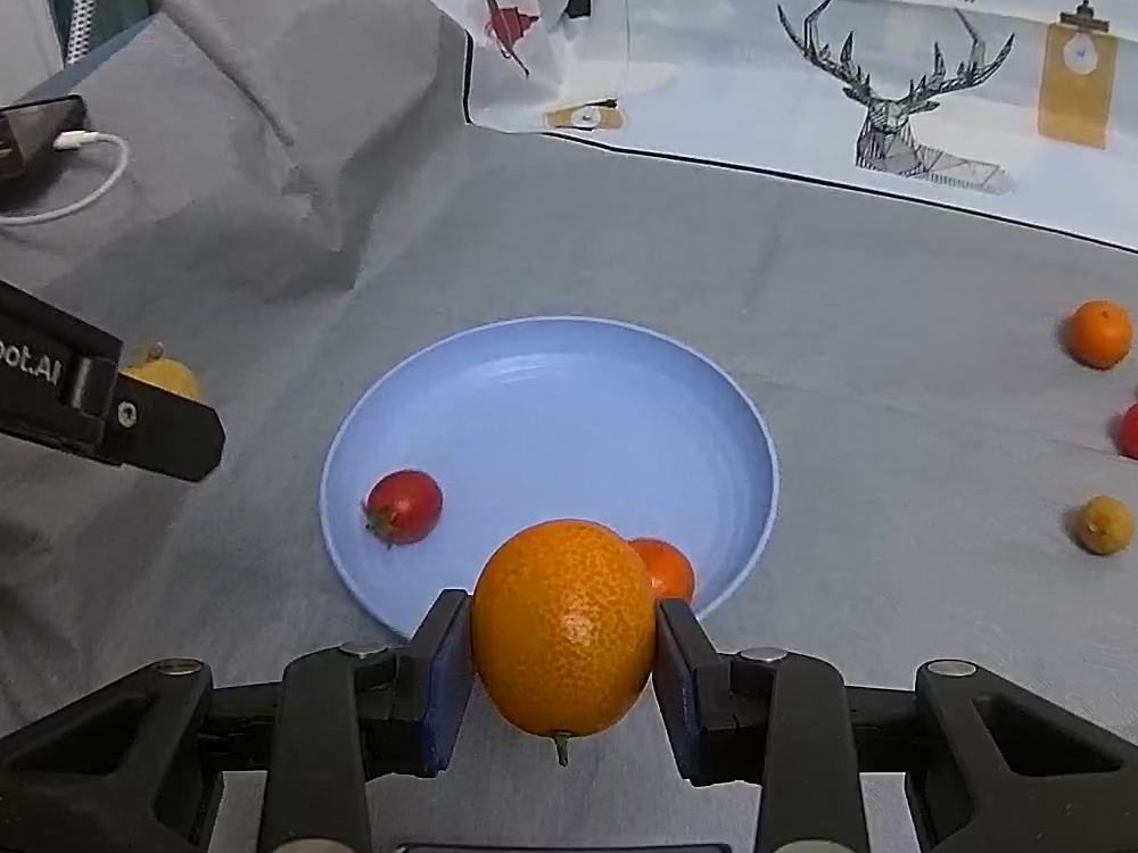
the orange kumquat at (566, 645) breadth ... 3.1 centimetres
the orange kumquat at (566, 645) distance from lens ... 12.5 centimetres
